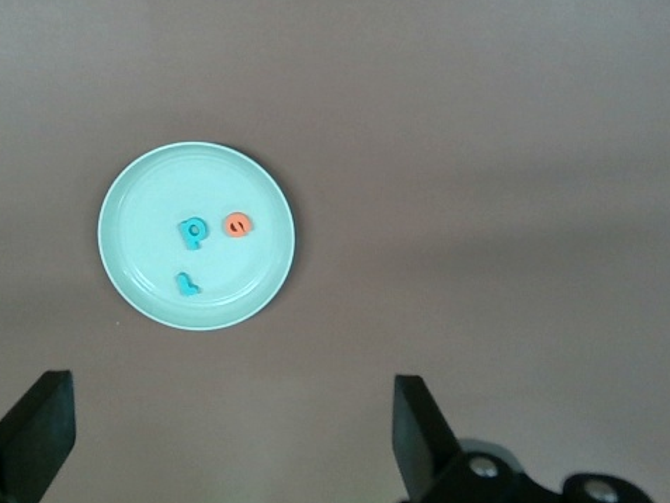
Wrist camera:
(1) Teleop here, how wide is the blue plate so I can set the jaws? Reply in plain English.
Solution: Roughly 19.8 cm.
(2) distance camera the blue plate
Reply in plain English.
Solution: It's roughly 56.7 cm from the lens.
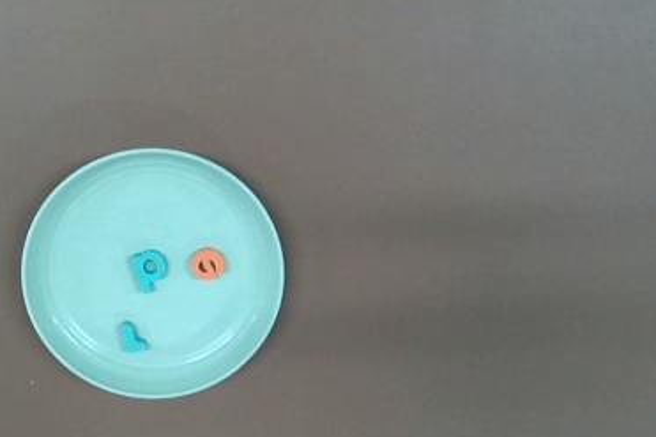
(3) distance camera the blue plate
Reply in plain English.
Solution: It's roughly 53.7 cm from the lens.
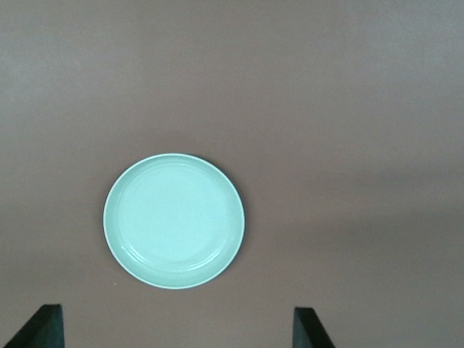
(4) distance camera the green plate
Reply in plain English.
Solution: It's roughly 56.9 cm from the lens.
